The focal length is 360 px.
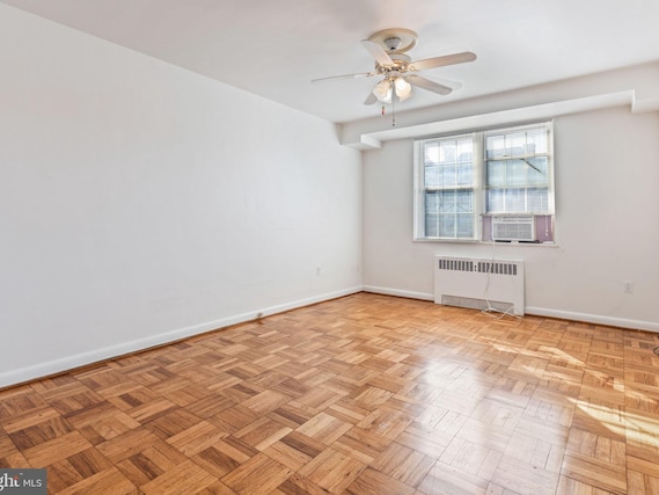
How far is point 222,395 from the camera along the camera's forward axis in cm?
223

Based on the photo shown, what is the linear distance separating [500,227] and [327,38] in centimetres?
295

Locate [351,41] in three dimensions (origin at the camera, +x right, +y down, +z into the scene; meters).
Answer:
(0.16, -1.54, 2.72)

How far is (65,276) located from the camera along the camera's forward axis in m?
2.60

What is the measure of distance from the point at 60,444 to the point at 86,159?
1906mm

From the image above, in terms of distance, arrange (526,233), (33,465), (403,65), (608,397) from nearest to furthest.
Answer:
1. (33,465)
2. (608,397)
3. (403,65)
4. (526,233)

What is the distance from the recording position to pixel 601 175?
367 centimetres

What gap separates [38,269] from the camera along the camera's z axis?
2488mm

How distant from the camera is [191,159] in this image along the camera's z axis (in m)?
3.36

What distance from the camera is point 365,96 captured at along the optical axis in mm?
3948

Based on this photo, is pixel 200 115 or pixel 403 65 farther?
pixel 200 115

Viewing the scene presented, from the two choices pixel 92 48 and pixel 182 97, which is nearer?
pixel 92 48

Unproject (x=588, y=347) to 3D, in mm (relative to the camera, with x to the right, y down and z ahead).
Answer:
(2193, 842, 3039)

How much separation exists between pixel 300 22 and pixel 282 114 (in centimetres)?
177

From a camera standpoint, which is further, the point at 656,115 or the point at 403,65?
the point at 656,115

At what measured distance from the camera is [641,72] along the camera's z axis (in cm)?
311

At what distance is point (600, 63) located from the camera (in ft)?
10.1

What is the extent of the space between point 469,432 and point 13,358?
2.80 meters

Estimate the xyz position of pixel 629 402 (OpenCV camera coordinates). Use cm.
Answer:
(174, 90, 208)

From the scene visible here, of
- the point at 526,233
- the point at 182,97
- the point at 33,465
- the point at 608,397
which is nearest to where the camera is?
the point at 33,465

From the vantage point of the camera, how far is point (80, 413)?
2045mm

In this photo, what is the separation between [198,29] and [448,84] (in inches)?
79.4

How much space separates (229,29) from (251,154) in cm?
142
